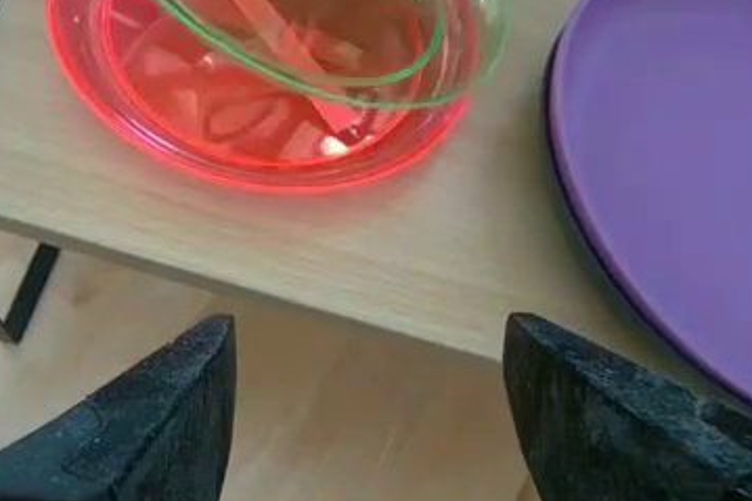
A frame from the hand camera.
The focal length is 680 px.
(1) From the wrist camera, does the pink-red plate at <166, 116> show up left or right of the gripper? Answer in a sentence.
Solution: The answer is left.
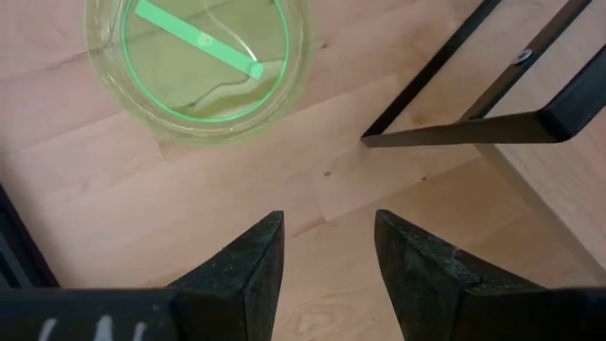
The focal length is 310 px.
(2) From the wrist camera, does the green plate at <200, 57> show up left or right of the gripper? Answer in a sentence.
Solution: The answer is left.
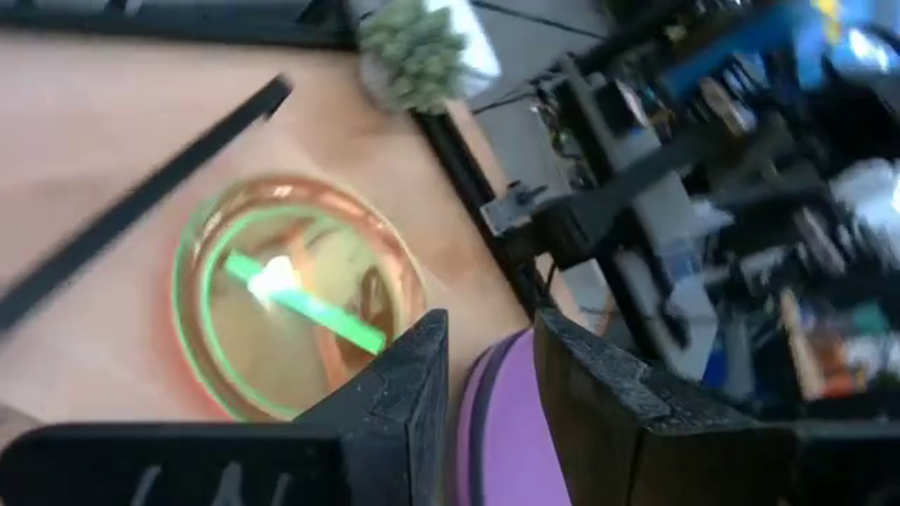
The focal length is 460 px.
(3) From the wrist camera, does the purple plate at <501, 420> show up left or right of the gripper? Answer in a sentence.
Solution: The answer is right.
